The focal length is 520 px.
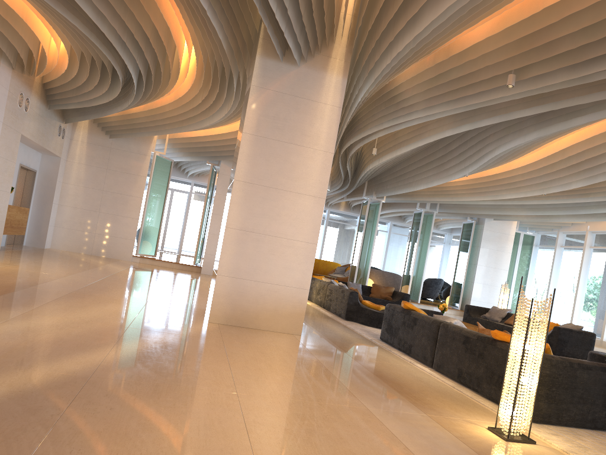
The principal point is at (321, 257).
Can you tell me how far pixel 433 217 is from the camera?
18.2 metres

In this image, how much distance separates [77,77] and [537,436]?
11.2 m

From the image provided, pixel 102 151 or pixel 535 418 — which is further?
pixel 102 151

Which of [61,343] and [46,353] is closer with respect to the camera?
[46,353]

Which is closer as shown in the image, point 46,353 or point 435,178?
point 46,353

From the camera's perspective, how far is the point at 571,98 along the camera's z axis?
653 centimetres

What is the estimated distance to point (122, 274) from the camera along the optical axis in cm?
1123

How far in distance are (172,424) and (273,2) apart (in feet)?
14.2

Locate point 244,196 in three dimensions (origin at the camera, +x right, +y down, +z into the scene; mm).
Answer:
(-997, -800, 6843)

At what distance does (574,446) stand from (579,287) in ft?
47.2

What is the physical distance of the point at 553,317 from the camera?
18.0 m

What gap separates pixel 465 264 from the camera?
61.2 feet

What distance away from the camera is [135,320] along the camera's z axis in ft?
19.7

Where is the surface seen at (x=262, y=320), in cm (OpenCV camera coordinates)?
(-78, 83, 696)

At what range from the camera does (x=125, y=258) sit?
1586cm

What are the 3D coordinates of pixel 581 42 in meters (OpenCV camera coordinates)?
(2.65, -2.19, 5.34)

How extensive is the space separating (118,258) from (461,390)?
1303cm

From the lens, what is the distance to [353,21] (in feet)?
23.3

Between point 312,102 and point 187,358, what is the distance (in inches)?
156

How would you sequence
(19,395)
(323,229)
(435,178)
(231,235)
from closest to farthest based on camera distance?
(19,395), (231,235), (435,178), (323,229)

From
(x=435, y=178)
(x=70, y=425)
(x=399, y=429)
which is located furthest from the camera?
(x=435, y=178)

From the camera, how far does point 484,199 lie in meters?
14.5

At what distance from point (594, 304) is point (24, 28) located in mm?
16304
